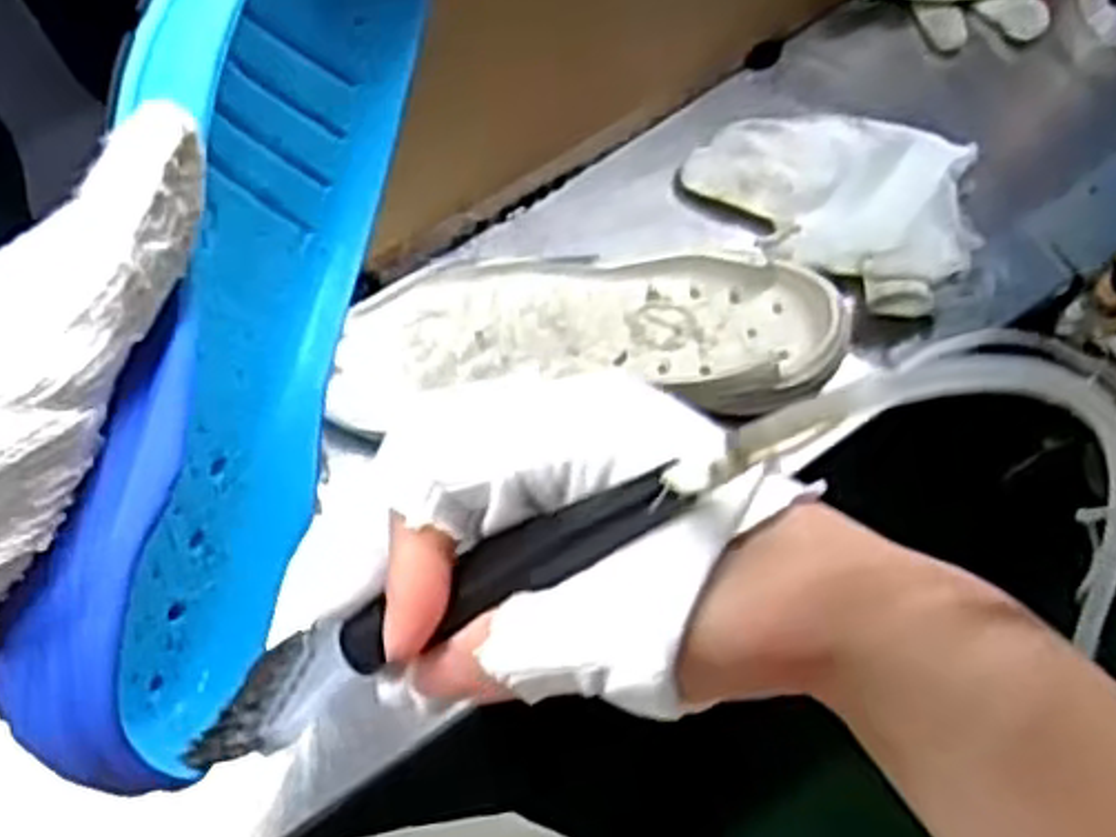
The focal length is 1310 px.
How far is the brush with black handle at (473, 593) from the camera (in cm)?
30.7
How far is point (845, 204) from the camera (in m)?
0.726
